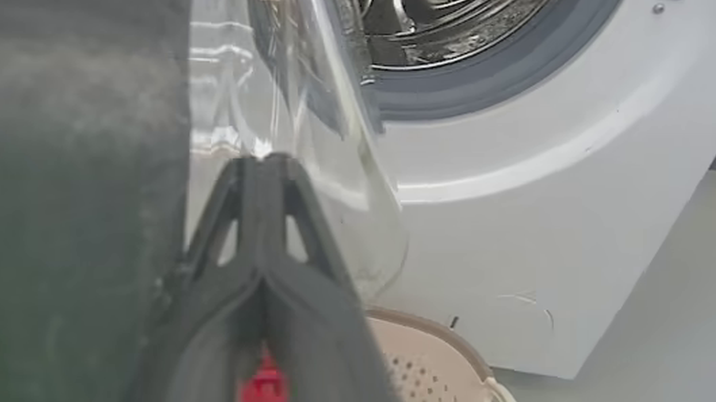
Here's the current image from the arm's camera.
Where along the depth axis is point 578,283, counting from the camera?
71.3cm
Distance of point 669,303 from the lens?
100.8cm
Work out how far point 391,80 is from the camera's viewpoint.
60.7cm
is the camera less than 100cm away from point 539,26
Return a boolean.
true
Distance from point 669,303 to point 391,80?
62.7cm
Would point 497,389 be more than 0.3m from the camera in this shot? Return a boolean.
true
